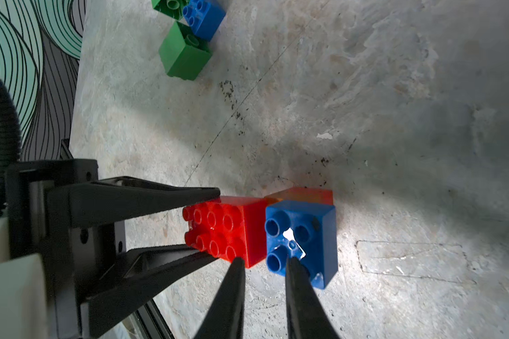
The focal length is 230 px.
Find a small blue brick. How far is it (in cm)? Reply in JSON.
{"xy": [304, 222], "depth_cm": 10.2}
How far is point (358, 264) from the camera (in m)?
0.147
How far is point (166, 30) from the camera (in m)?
0.285
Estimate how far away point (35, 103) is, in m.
0.510
